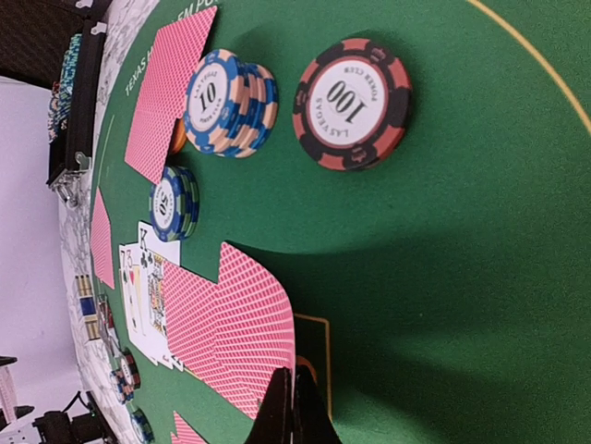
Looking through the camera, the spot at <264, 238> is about 121 mm away.
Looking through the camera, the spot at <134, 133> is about 207 mm away.
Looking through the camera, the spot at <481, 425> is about 65 mm away.
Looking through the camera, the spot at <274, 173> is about 116 mm away.
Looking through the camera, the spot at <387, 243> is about 87 mm away.
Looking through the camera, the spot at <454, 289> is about 73 mm away.
